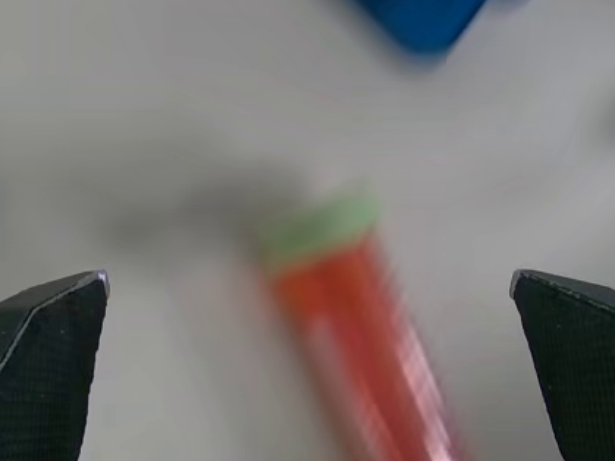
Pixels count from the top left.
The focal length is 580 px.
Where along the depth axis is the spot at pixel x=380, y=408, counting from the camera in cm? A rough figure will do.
About 18 centimeters.
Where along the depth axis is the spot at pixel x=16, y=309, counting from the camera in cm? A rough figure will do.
About 7 centimeters.
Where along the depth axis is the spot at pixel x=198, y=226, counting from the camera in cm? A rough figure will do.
About 16 centimeters.
